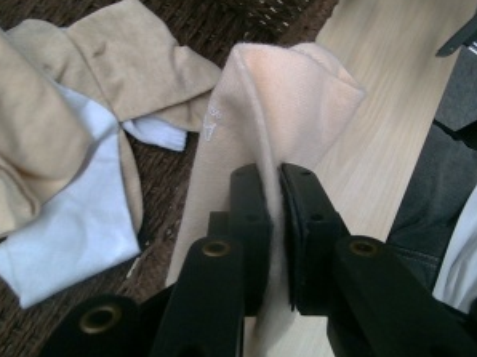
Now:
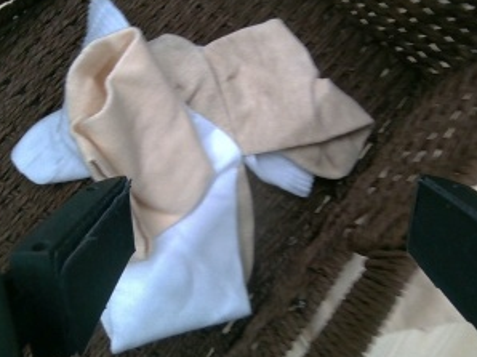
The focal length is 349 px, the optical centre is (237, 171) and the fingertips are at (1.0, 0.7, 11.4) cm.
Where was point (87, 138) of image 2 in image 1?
out of view
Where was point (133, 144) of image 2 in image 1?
[3, 121]
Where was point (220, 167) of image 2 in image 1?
[98, 134]
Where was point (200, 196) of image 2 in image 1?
[83, 161]
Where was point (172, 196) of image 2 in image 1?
[53, 163]
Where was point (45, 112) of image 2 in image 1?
out of view
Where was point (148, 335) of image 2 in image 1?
[52, 286]
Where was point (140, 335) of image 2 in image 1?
[45, 287]
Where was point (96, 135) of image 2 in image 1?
out of view
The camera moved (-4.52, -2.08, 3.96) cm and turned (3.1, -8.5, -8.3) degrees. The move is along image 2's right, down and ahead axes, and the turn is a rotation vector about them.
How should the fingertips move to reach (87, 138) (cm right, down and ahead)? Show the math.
In image 1: out of view, so can't triangulate
Depth ≈ 16.2 cm
Right of the camera = (x − centre x) × depth ÷ focal length = (87 − 237) × 16.2 ÷ 349 = -7.0 cm
Down from the camera = (y − centre y) × depth ÷ focal length = (138 − 171) × 16.2 ÷ 349 = -1.5 cm
Offset = (right, down, depth) − fingertips = (-7.0, -1.5, 16.2) − (1.0, 0.7, 11.4) = (-8.0, -2.2, 4.8) cm
Would the fingertips close on that exact spot? no
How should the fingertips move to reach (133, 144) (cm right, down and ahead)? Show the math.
In image 1: (3, 121)
Lens distortion: small
Without the rotation = (3, 121) rotated by (-3.1, 8.5, 8.3) degrees = (80, 117)
Shift in x = 80 − 133 = -53 px
Pixels from centre = 80 − 237 = -157 px
Depth = (focal length × move right − pixels from centre × move ahead) ÷ shift = (349 × (-4.52) − (-157) × 3.96) ÷ (-53) = (-1577.48 − (-621.72)) ÷ (-53) = -955.76 ÷ (-53) = 18.0 cm
Right of the camera = (x − centre x) × depth ÷ focal length = (133 − 237) × 18.0 ÷ 349 = -5.4 cm
Down from the camera = (y − centre y) × depth ÷ focal length = (144 − 171) × 18.0 ÷ 349 = -1.4 cm
Offset = (right, down, depth) − fingertips = (-5.4, -1.4, 18.0) − (1.0, 0.7, 11.4) = (-6.4, -2.1, 6.6) cm
Would the fingertips close on that exact spot? no
